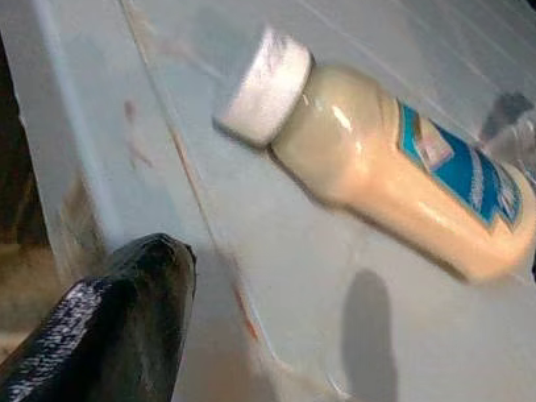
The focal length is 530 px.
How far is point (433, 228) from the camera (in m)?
0.197
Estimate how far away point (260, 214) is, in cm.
19.1
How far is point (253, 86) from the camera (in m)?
0.177
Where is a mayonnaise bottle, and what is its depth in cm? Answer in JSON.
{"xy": [387, 168], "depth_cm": 18.7}
